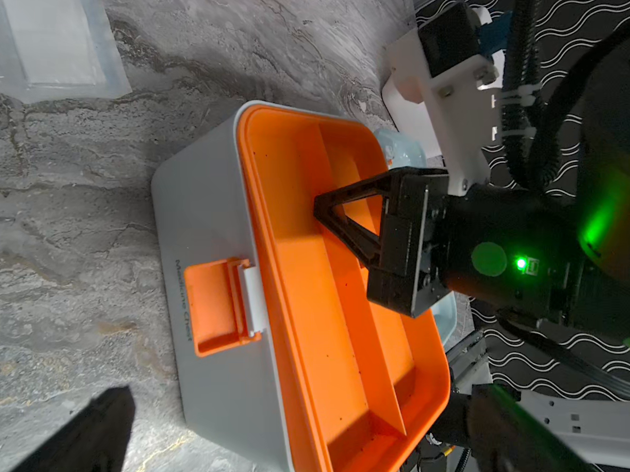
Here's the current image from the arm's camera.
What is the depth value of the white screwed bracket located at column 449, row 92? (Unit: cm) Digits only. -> 19.7
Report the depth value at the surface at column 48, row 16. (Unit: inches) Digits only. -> 9.3
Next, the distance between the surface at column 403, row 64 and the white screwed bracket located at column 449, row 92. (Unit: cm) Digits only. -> 3.1
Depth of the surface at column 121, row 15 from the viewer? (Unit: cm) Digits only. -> 28.4
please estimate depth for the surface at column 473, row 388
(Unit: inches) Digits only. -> 4.0
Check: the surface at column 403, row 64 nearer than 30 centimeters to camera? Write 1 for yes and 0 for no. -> 1
